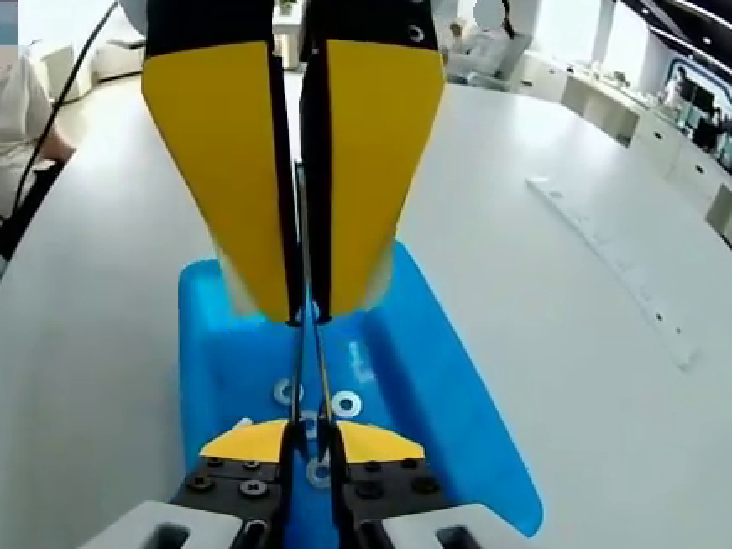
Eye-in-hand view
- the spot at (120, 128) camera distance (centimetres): 39.6
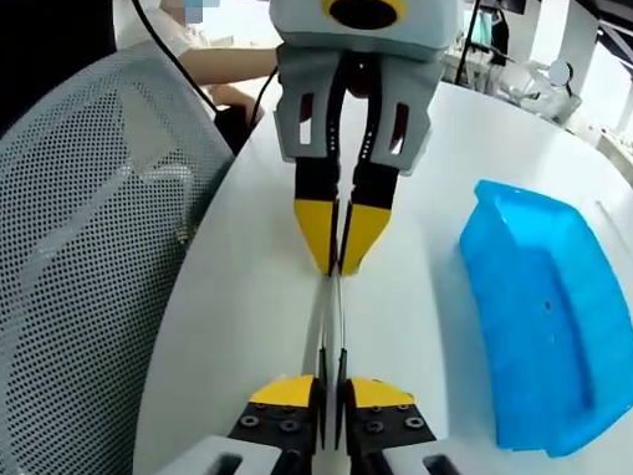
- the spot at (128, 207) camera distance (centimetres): 15.8
